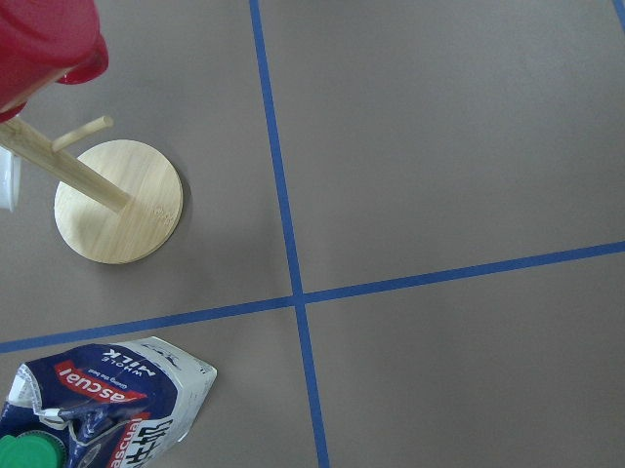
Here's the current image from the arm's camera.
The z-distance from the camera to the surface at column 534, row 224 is 0.450 metres.
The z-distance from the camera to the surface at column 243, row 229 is 0.455 metres.
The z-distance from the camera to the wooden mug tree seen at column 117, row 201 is 0.433 metres.
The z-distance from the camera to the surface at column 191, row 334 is 0.436 metres.
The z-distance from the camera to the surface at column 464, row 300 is 0.437 metres.
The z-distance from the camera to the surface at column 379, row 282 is 0.442 metres.
